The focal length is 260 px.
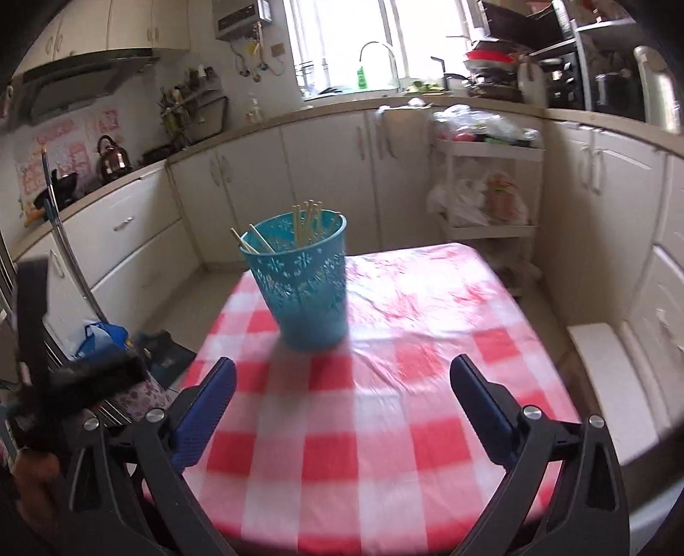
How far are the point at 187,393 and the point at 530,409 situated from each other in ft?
0.411

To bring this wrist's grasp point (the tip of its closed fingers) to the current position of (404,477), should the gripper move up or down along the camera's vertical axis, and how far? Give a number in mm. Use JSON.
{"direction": "down", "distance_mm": 141}

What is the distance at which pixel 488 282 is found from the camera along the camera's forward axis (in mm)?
409

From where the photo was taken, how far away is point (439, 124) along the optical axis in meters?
0.674

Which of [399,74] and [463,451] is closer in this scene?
[463,451]

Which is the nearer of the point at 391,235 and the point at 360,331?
the point at 360,331

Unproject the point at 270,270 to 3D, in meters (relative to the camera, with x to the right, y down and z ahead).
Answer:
(-0.078, -0.016, 0.271)

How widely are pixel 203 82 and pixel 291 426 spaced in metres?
1.982

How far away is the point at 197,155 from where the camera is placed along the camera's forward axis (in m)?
1.091

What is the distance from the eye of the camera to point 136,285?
1023 millimetres

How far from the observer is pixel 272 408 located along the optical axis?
0.281 m

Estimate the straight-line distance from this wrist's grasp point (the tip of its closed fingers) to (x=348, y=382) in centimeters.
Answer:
19.1

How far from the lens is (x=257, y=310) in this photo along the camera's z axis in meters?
0.444

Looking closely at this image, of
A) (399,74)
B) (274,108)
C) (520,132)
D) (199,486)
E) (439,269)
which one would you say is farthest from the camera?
(274,108)

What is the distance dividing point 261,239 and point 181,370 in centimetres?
89.7

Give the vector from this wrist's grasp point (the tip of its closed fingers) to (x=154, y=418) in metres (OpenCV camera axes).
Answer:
(-0.066, 0.008, -0.066)

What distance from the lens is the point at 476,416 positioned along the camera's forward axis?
0.086 m

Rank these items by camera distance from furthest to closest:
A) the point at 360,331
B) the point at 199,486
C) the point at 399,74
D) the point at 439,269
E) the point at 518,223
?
the point at 399,74 → the point at 518,223 → the point at 439,269 → the point at 360,331 → the point at 199,486

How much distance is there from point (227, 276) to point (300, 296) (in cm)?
135.0

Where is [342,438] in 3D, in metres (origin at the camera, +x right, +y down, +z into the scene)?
(-0.002, 0.158, 0.241)

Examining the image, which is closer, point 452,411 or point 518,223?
point 452,411

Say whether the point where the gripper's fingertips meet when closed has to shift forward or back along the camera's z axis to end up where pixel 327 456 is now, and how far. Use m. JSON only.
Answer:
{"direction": "forward", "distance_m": 0.095}

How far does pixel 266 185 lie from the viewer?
1143 millimetres

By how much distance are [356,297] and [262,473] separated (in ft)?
1.007

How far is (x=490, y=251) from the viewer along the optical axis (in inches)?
34.97

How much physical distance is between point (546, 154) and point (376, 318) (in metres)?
1.021

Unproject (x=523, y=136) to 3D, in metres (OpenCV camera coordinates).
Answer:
(0.562, -0.470, 0.579)
